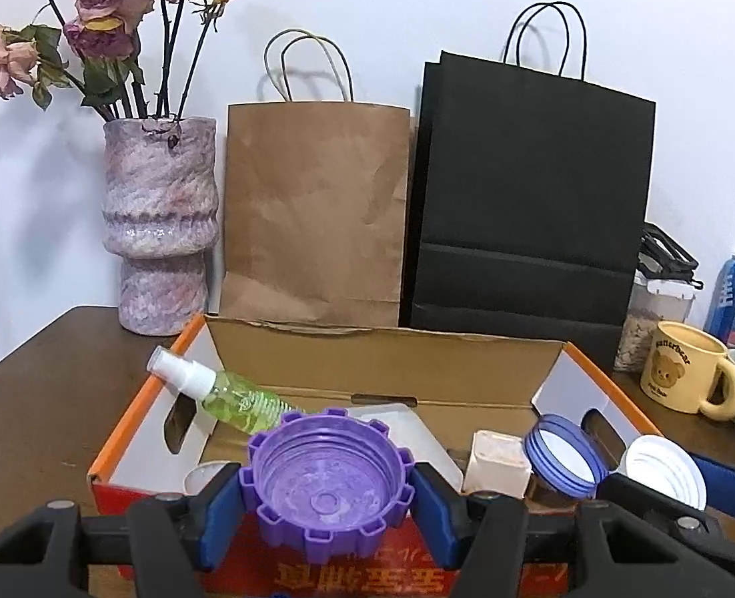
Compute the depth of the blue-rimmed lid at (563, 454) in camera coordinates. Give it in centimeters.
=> 31.0 centimeters
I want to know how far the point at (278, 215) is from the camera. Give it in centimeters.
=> 54.5 centimeters
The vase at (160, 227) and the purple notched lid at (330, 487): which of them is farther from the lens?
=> the vase
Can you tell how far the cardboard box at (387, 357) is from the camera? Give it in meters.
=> 0.430 meters
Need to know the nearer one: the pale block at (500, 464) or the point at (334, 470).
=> the point at (334, 470)
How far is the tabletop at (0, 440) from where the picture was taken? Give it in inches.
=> 11.9 inches
